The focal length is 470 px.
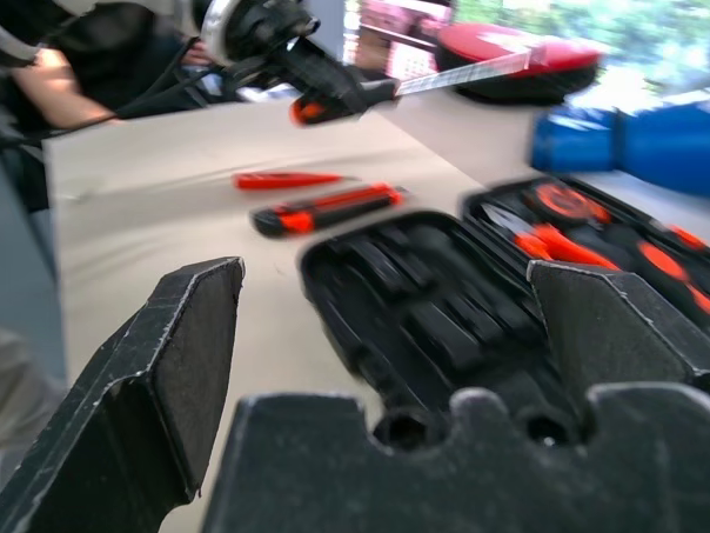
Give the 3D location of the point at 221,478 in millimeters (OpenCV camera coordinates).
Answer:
(-13, 21, 46)

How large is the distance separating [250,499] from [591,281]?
0.209 ft

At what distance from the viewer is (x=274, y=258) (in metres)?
0.34

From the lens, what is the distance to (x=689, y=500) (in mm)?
42

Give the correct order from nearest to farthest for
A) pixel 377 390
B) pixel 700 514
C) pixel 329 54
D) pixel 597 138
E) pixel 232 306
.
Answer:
1. pixel 700 514
2. pixel 232 306
3. pixel 377 390
4. pixel 329 54
5. pixel 597 138

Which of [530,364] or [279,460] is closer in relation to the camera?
[279,460]

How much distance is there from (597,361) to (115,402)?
0.239 ft

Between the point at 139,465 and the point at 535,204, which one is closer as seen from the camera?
the point at 139,465

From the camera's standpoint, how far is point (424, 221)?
0.36m

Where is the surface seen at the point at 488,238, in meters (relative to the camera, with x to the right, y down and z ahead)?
(0.098, -0.021, 0.340)

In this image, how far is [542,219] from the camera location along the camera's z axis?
0.37 metres

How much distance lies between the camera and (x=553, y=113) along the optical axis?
466mm

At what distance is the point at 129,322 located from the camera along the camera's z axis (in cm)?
6.7

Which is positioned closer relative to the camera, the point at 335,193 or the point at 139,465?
the point at 139,465

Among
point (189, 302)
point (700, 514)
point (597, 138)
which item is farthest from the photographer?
point (597, 138)

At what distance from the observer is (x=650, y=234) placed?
350 millimetres

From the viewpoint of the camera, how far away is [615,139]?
0.44m

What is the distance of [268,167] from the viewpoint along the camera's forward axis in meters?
0.45

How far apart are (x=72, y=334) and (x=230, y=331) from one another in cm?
24.7

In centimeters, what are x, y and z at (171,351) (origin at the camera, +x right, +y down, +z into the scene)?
(-2.5, 1.2, 6.3)

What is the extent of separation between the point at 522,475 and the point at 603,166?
0.49 metres

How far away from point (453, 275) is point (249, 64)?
0.673 ft

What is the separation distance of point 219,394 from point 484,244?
0.910 feet
